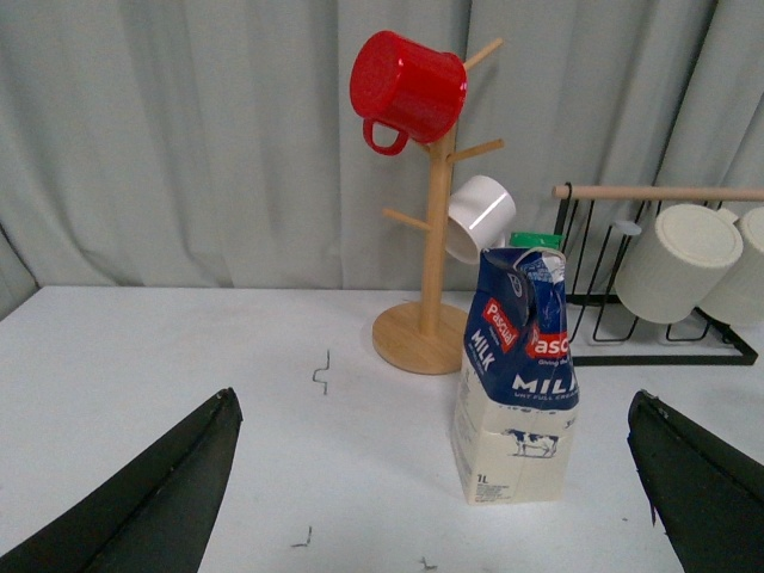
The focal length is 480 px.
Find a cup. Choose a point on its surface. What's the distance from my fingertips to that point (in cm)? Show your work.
Where the fingertips would meet: at (423, 394), depth ~ 10.2 cm
Cup: at (407, 86), depth ~ 34.3 cm
Ahead = object depth - fingertip depth = 34.3 - 10.2 = 24.1 cm
Right of the fingertips ~ 1.0 cm
Down from the fingertips ~ -17.1 cm
Total distance = sqrt(ahead**2 + right**2 + down**2) = sqrt(24.1**2 + 1.0**2 + (-17.1)**2) = 29.6 cm
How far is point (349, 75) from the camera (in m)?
0.46
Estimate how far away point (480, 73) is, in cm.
45.5
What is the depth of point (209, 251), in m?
0.59
